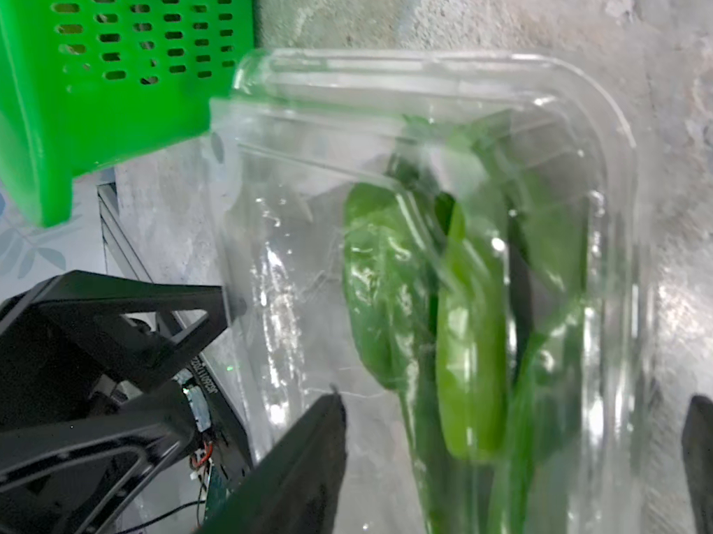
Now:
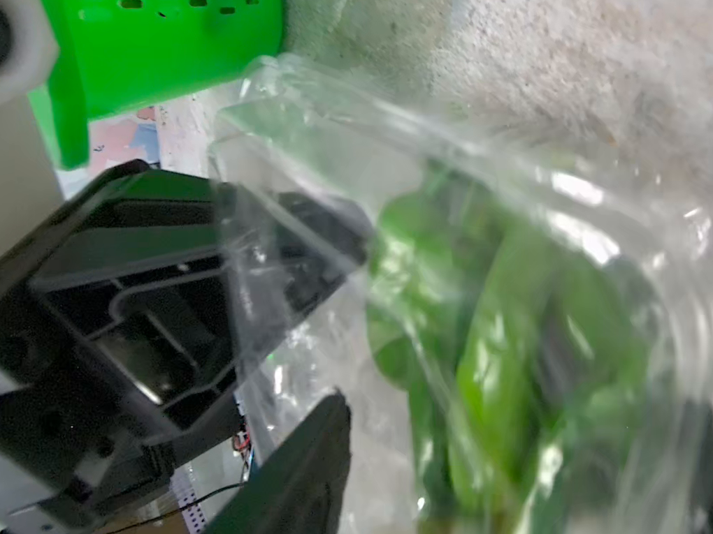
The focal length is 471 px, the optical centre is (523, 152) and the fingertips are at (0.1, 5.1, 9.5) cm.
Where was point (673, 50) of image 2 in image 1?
[577, 53]
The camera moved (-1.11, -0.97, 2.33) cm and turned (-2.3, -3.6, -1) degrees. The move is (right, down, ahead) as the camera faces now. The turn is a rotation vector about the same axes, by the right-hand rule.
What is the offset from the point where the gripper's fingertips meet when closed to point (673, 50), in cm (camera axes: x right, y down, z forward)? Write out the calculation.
Match in image 1: (577, 53)
Lens distortion: small
Corrected for the turn = (577, 53) rotated by (2.3, 3.6, 1) degrees = (610, 33)
Shift in x = 610 − 673 = -63 px
Pixels from centre = 610 − 523 = 87 px
Depth = (focal length × move right − pixels from centre × move ahead) ÷ shift = (471 × (-1.11) − 87 × 2.33) ÷ (-63) = (-522.81 − 202.71) ÷ (-63) = -725.52 ÷ (-63) = 11.5 cm
Right of the camera ≈ 3.7 cm
Down from the camera ≈ -2.3 cm
Offset = (right, down, depth) − fingertips = (3.7, -2.3, 11.5) − (0.1, 5.1, 9.5) = (3.6, -7.4, 2.0) cm
Between the fingers? no
